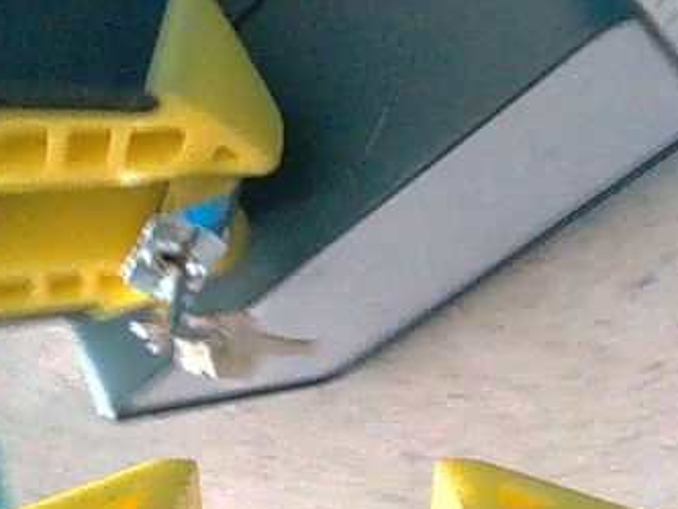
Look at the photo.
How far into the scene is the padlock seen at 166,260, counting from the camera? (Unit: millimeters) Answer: approx. 161 mm
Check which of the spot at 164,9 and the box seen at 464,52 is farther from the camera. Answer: the box seen at 464,52
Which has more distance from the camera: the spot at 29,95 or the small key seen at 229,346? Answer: the small key seen at 229,346
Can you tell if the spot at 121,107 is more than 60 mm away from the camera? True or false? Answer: true
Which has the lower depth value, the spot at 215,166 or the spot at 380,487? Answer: the spot at 215,166
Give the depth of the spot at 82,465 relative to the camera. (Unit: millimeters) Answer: approx. 394 mm
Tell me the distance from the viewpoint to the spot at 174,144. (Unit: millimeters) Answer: approx. 144 mm
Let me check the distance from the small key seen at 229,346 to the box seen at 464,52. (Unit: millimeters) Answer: approx. 79 mm
